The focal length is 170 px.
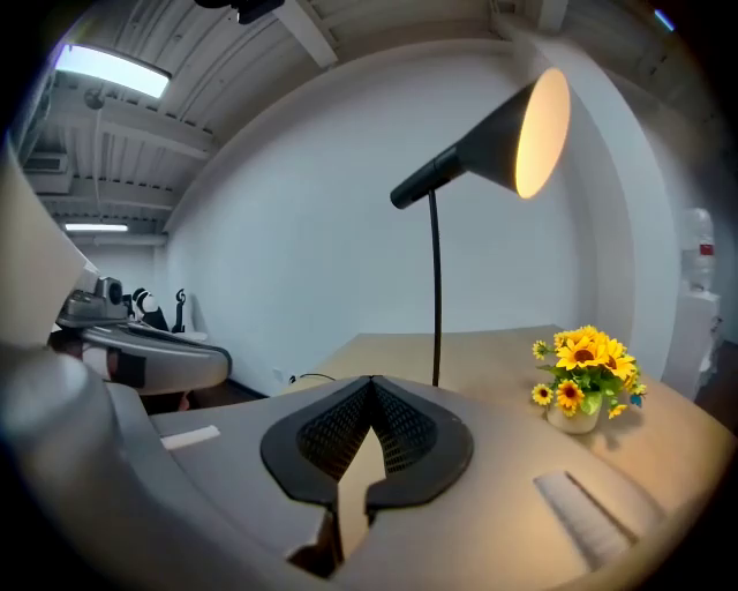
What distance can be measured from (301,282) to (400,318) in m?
0.611

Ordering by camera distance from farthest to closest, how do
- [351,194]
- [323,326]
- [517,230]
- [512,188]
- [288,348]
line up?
[288,348] → [323,326] → [351,194] → [517,230] → [512,188]

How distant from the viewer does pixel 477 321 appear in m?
0.696

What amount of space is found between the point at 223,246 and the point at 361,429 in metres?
1.865

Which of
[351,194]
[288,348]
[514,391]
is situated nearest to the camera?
[514,391]

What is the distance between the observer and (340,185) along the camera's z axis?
0.853 meters

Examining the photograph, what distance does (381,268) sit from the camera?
82.3cm

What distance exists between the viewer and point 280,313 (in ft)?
3.563

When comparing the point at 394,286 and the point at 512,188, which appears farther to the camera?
the point at 394,286

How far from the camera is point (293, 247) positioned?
0.993 m

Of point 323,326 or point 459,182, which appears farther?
point 323,326

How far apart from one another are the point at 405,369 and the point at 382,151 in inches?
39.25

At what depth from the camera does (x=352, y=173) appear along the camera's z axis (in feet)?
2.707

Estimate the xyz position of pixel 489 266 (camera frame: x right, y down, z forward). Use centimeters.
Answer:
(50.7, -11.4, 65.9)

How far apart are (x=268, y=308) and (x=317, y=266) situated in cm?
53.6

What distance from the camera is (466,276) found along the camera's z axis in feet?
2.287

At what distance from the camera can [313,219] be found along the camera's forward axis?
0.928 meters

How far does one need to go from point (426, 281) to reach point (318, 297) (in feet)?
1.913

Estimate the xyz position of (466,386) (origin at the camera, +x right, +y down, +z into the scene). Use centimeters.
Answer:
(22.9, 22.4, 35.9)

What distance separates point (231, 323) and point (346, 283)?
4.267 feet

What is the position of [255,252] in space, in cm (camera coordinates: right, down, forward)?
(-84.3, -29.6, 112.2)

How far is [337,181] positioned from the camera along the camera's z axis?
2.813 feet
